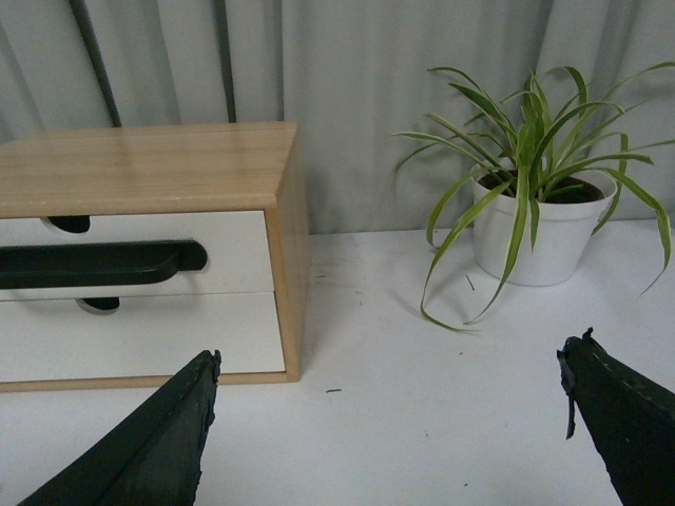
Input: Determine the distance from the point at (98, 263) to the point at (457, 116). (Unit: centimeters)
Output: 50.6 centimeters.
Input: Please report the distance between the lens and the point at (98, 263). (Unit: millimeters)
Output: 330 millimeters.
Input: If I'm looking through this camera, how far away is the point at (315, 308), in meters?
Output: 0.549 meters.
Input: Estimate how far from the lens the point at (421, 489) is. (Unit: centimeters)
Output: 33.7 centimeters.
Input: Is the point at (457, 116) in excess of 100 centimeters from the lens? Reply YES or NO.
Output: NO.
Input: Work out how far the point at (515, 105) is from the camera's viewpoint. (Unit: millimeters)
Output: 606 millimeters.
